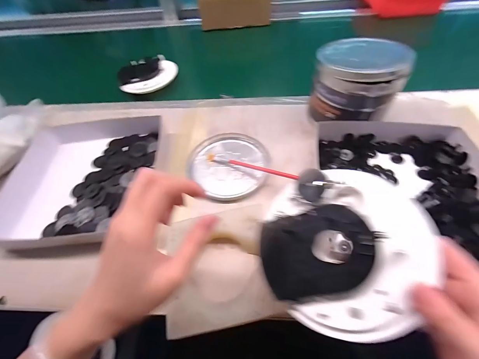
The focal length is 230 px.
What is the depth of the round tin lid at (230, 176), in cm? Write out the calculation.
Edge pixels: (187, 164), (270, 164)
Real size ≈ 13.2 cm
Apparent size = 270 − 187 = 83 px
Depth = focal length × real size ÷ apparent size = 230 × 13.2 ÷ 83 = 36.6 cm
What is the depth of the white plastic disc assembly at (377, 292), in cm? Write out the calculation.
Edge pixels: (266, 221), (433, 221)
Real size ≈ 12.8 cm
Apparent size = 433 − 266 = 167 px
Depth = focal length × real size ÷ apparent size = 230 × 12.8 ÷ 167 = 17.6 cm
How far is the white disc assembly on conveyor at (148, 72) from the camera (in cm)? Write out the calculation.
Edge pixels: (118, 82), (178, 68)
Real size ≈ 13.5 cm
Apparent size = √((178 − 118)² + (82 − 68)²) = 62 px
Depth = focal length × real size ÷ apparent size = 230 × 13.5 ÷ 62 = 50.1 cm
